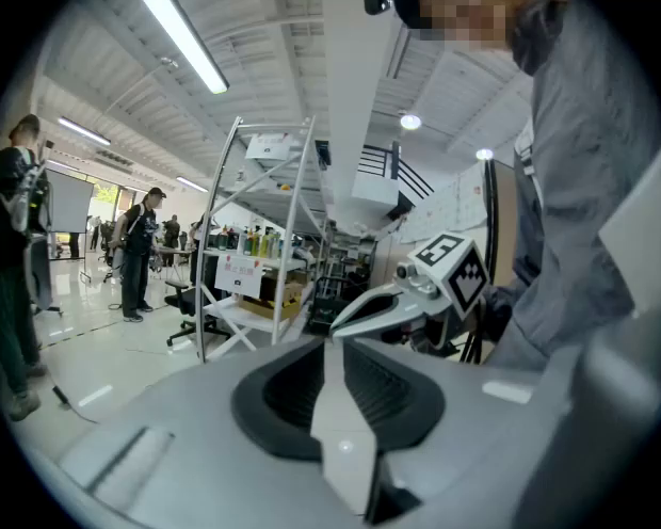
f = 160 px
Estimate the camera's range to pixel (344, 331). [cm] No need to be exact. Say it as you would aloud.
Sixteen centimetres.

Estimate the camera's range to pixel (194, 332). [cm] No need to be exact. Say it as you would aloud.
One hundred twenty-seven centimetres.

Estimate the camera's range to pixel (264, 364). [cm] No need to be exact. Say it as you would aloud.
Seven centimetres.

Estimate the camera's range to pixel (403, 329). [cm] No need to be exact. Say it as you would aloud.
Sixteen centimetres.

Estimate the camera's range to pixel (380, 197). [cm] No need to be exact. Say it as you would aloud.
Three hundred fifty-seven centimetres.

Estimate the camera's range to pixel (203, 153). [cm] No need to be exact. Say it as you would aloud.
Two hundred twenty-six centimetres.

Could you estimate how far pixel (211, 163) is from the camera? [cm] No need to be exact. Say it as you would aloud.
Two hundred sixty-eight centimetres.

